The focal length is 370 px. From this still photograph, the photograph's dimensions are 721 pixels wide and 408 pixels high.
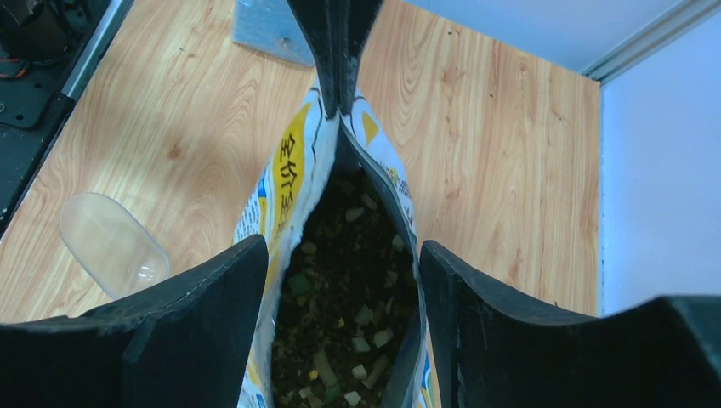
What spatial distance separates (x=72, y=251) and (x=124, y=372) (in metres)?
0.35

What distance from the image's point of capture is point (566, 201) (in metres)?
0.54

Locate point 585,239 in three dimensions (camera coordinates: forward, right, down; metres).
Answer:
(0.534, 0.338, 0.055)

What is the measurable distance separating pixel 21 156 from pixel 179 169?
15.2 cm

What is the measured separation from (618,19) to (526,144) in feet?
0.80

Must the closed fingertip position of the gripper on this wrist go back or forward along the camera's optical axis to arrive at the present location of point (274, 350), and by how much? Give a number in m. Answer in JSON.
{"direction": "forward", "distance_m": 0.108}

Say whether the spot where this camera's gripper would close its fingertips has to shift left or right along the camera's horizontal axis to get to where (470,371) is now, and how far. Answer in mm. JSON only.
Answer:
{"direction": "right", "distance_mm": 32}

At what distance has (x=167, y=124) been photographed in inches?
16.67

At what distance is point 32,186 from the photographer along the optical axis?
1.219 ft

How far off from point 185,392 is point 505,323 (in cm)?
7.0

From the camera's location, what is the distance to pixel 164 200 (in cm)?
40.1

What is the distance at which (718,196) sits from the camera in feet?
1.41

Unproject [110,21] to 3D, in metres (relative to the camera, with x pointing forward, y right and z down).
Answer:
(0.437, -0.299, -0.218)

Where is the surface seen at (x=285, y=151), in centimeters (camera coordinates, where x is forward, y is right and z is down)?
(21.7, -4.2, -3.0)

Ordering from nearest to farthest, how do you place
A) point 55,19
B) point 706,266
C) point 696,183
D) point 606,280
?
1. point 55,19
2. point 706,266
3. point 696,183
4. point 606,280

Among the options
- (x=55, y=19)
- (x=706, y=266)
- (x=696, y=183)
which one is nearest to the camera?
(x=55, y=19)

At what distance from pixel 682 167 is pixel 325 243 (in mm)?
501

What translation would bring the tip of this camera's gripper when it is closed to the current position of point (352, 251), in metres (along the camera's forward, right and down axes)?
(0.139, 0.003, 0.021)

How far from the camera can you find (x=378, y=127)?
0.723ft

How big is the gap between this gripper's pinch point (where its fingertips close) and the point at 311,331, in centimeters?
14.4

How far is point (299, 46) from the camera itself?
1.501 feet

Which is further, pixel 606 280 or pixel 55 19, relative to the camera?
pixel 606 280

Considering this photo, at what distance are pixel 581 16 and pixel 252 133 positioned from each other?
53.9 cm

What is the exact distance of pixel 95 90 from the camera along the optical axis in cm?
41.2

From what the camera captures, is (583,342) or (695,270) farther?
(695,270)

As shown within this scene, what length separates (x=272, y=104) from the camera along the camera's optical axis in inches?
18.27

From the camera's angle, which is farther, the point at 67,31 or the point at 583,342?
the point at 67,31
